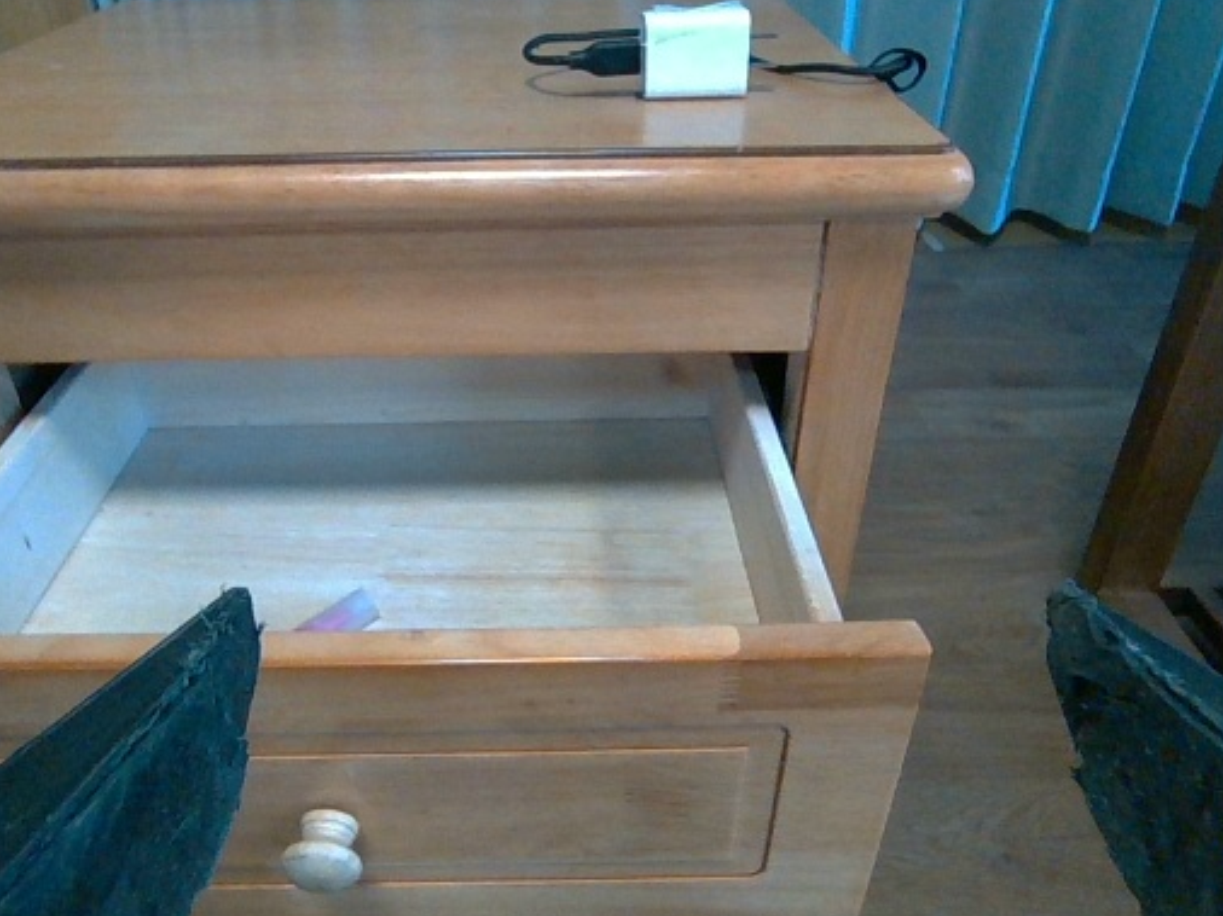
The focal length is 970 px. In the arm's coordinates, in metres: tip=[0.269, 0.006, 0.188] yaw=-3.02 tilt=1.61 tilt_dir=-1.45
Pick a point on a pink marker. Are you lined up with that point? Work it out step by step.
Pink marker: at (342, 612)
Spot straight below the gripper: below the image
Error right in the image: about -0.110 m
Error up in the image: about 0.250 m
Image right, in the arm's axes = (cos(yaw), sin(yaw)) = (cos(-3.02), sin(-3.02)) = (-0.993, -0.121)
Image up, in the arm's axes = (-sin(yaw), cos(yaw)) = (0.121, -0.993)
Move = error right * image right + error up * image up = -0.110 * (-0.993, -0.121) + 0.250 * (0.121, -0.993) = (0.139, -0.235) m
New position = tip + move = (0.269, 0.006) + (0.139, -0.235) = (0.408, -0.229) m
Distance to move = sqrt(0.139^2 + (-0.235)^2) = 0.273 m
Lined up (within 0.02 m)? 0.273 >= 0.02, so no
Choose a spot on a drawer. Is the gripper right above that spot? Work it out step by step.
Drawer: at (511, 798)
Spot straight below the gripper: below the image
Error right in the image: about -0.029 m
Error up in the image: about 0.133 m
Image right, in the arm's axes = (cos(yaw), sin(yaw)) = (cos(-3.02), sin(-3.02)) = (-0.993, -0.121)
Image up, in the arm's axes = (-sin(yaw), cos(yaw)) = (0.121, -0.993)
Move = error right * image right + error up * image up = -0.029 * (-0.993, -0.121) + 0.133 * (0.121, -0.993) = (0.045, -0.129) m
New position = tip + move = (0.269, 0.006) + (0.045, -0.129) = (0.314, -0.123) m
Distance to move = sqrt(0.045^2 + (-0.129)^2) = 0.137 m
Lined up (within 0.02 m)? 0.137 >= 0.02, so no
